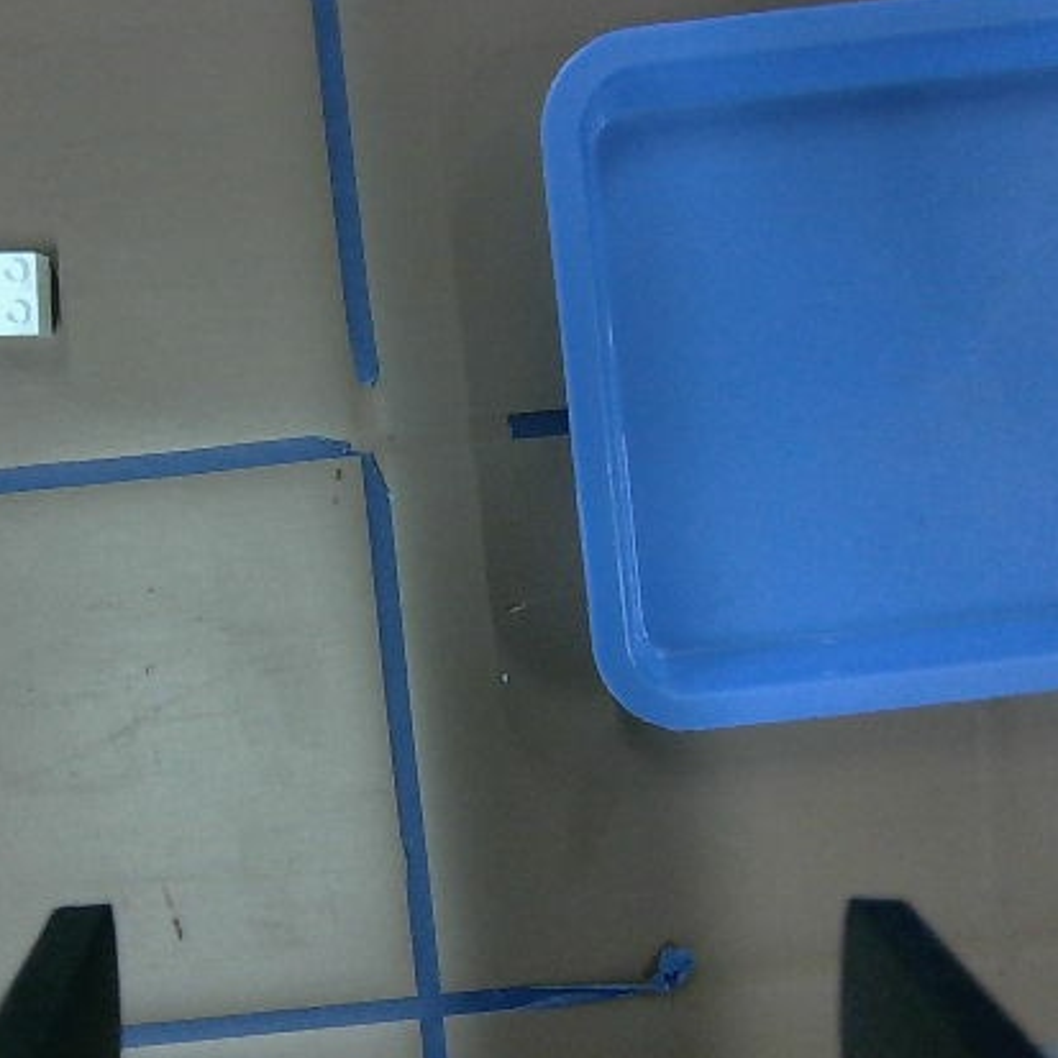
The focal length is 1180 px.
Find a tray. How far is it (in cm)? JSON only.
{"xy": [879, 247], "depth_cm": 47.3}
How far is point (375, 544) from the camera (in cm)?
48.7
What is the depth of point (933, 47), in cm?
44.9
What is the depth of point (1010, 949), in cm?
49.9
